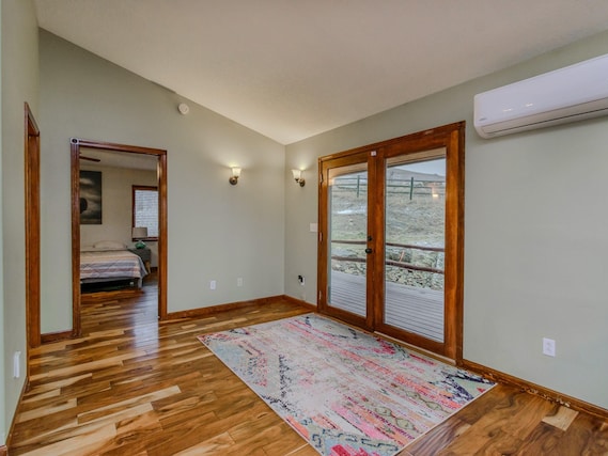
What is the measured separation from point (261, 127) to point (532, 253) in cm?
355

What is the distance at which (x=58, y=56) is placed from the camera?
3.41 meters

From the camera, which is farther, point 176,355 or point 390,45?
point 176,355

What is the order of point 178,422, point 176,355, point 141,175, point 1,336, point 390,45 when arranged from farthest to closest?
point 141,175, point 176,355, point 390,45, point 178,422, point 1,336

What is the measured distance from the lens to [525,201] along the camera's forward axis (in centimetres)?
238

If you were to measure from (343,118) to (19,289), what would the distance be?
3.30m

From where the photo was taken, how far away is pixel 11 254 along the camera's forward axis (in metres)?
1.89

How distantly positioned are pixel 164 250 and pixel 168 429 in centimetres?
240

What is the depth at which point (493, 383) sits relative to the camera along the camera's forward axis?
2.47 metres

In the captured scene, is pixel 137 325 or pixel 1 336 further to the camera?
pixel 137 325

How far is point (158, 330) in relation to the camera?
3703mm

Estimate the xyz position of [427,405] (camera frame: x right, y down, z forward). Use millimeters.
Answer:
(845, 1207, 2188)

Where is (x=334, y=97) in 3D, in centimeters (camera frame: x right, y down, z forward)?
(33, -136, 338)

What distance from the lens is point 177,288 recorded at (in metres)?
4.11

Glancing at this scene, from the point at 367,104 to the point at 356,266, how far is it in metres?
1.83

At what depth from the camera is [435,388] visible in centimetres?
241

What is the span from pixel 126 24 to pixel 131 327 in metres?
3.09

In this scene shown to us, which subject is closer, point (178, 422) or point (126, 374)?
point (178, 422)

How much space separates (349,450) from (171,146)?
3.69 m

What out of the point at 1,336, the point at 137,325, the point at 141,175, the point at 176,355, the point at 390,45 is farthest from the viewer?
the point at 141,175

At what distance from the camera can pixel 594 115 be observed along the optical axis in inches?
77.7

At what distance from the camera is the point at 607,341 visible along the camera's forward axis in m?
2.01

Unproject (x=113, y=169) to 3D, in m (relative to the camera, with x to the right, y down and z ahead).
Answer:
(-4.24, -1.32, 7.39)
